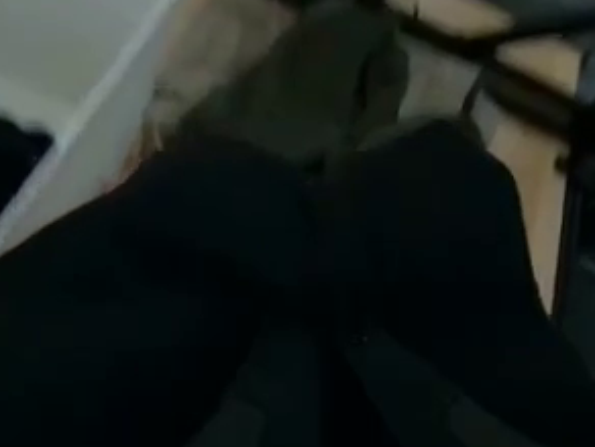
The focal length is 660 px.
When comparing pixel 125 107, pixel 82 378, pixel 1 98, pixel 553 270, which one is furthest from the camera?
pixel 553 270

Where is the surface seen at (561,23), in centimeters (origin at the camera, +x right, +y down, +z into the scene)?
(29.6, -22.5, 75.3)

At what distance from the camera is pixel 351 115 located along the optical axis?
2.048 feet

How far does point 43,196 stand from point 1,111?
11.29 inches

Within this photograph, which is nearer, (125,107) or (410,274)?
(410,274)

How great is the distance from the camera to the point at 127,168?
61.4 cm

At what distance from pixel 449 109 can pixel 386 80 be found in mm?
113

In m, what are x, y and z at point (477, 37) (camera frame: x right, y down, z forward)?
(0.215, -0.223, 0.802)

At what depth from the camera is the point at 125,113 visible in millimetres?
493

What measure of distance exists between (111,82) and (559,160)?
62.5cm

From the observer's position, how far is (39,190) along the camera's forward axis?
35.3 cm

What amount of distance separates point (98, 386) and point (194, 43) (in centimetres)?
61.3

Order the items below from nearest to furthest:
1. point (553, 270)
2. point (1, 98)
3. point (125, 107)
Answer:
1. point (125, 107)
2. point (1, 98)
3. point (553, 270)

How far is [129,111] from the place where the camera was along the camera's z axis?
0.50 metres

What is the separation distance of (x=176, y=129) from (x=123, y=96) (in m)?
0.16

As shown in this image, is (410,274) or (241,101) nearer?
(410,274)

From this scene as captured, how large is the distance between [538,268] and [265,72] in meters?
0.37

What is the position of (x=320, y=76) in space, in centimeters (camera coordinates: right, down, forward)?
(2.2, -14.3, 64.6)

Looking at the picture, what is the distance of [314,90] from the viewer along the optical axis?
2.082ft

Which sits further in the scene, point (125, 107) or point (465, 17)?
point (465, 17)

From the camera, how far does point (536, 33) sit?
0.77m

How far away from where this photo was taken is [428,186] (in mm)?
163

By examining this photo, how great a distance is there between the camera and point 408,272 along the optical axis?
148 mm
